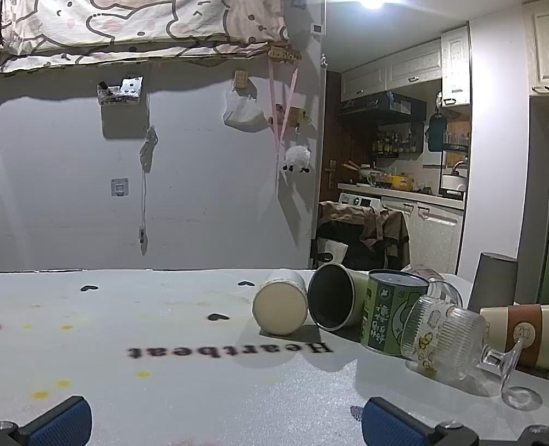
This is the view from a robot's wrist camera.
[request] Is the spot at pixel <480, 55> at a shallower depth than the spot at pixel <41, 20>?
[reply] No
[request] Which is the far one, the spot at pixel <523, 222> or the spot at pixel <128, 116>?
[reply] The spot at pixel <523, 222>
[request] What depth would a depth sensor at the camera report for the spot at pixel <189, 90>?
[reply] 4.1 feet
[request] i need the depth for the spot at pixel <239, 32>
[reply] 4.0 feet
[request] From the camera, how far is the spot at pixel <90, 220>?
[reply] 3.9 feet
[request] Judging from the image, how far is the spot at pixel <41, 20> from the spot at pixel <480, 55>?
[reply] 6.5 feet
